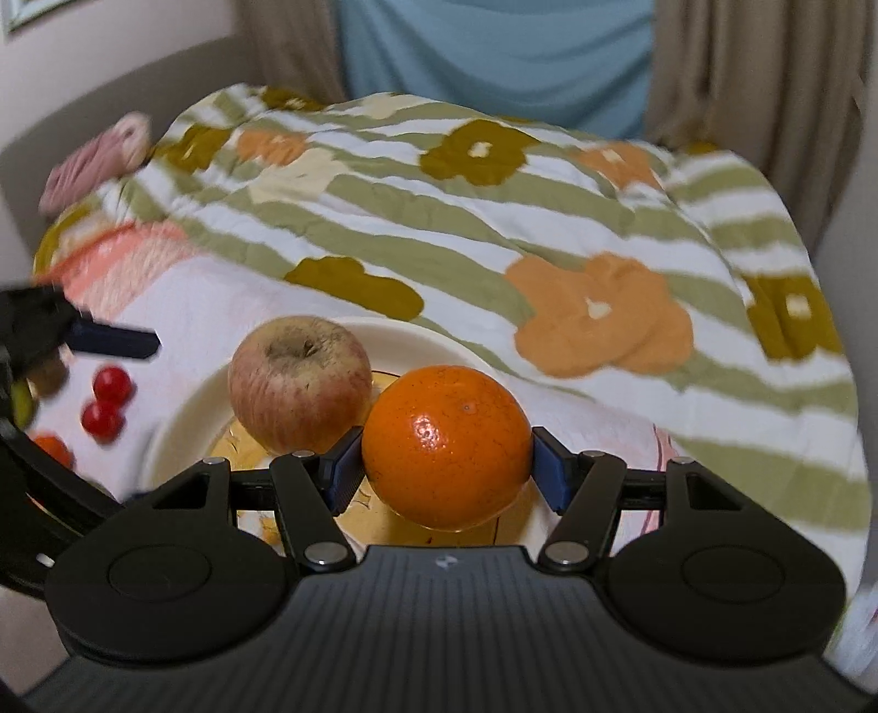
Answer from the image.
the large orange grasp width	5.3 centimeters.
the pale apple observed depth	16.2 centimeters.
